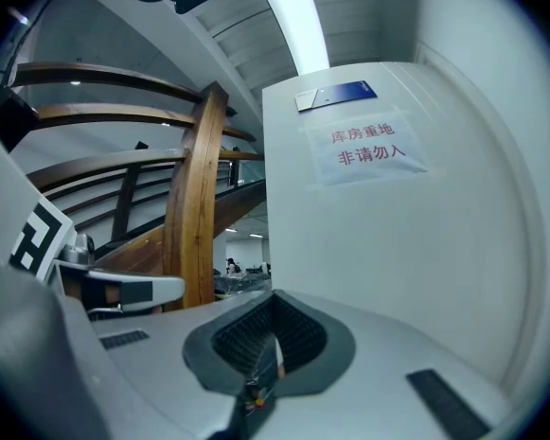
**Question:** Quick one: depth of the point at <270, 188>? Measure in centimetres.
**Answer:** 39.7 centimetres

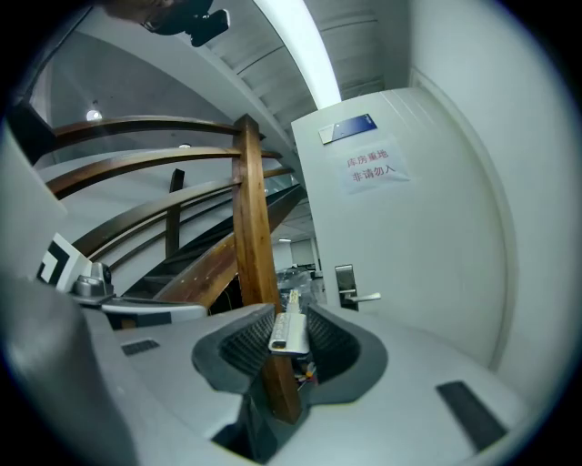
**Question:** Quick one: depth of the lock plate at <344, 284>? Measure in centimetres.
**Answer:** 50.4 centimetres

